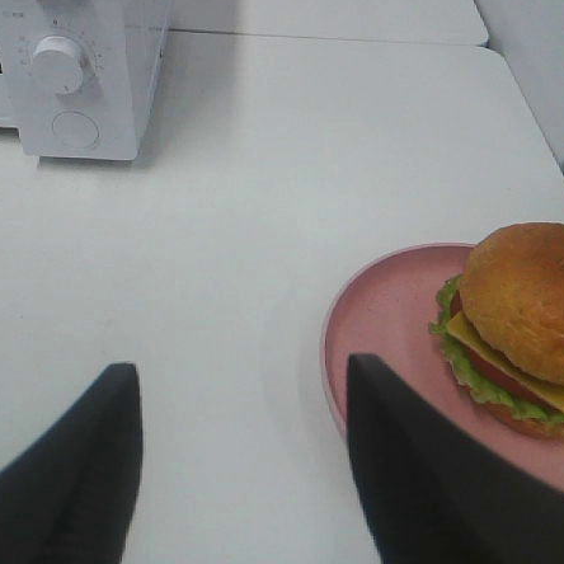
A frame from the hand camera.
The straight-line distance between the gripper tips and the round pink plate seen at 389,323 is 0.321 m.
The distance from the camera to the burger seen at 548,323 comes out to 0.339 m.
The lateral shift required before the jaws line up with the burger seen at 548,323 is 0.168 m right.
